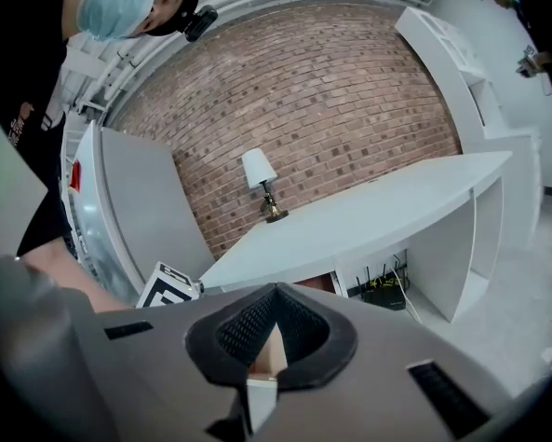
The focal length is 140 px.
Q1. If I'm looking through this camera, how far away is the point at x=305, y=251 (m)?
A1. The point at x=305, y=251 sits about 0.301 m away.

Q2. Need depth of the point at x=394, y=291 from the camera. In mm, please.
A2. It's roughly 715 mm from the lens.

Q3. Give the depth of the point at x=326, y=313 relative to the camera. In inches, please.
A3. 2.3 in from the camera.

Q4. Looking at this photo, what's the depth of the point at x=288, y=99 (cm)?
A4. The depth is 69.8 cm.

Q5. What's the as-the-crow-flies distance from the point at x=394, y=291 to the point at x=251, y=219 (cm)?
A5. That's roughly 107.5 cm.

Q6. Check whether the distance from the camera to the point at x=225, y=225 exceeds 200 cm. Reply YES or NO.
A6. NO

